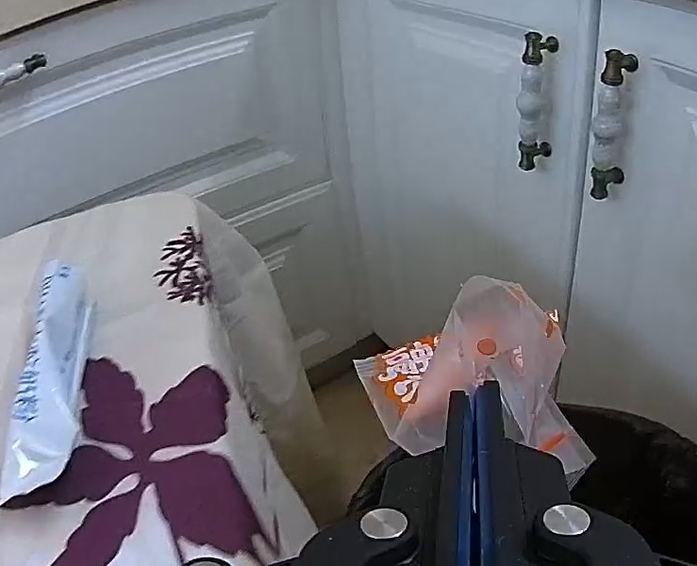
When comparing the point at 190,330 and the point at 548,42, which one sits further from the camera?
the point at 548,42

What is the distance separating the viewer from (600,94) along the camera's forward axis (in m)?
0.36

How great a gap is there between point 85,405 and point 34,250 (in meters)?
0.17

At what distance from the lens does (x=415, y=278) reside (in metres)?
0.78

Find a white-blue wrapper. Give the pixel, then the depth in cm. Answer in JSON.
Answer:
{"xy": [50, 385], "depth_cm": 20.5}

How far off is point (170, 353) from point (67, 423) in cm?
6.5

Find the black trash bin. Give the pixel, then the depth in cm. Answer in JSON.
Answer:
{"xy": [663, 479], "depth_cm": 36.4}

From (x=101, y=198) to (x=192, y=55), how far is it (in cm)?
19.6

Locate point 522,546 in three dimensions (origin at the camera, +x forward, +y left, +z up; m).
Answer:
(0.076, -0.024, -0.039)

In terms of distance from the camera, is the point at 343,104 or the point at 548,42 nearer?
the point at 548,42

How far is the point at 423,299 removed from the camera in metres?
0.78

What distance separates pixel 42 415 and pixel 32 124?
0.48 meters

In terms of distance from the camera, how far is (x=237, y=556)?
0.17 m

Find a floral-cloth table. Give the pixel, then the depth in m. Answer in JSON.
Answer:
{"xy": [152, 441], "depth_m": 0.212}

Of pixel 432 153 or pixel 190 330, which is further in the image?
pixel 432 153

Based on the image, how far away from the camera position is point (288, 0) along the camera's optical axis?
0.64m

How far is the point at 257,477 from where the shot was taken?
0.21 metres

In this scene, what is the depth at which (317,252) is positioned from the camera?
860 mm

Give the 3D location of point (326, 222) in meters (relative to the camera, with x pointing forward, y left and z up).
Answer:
(0.841, 0.032, 0.088)

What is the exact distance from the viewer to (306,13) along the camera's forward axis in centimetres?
65.6
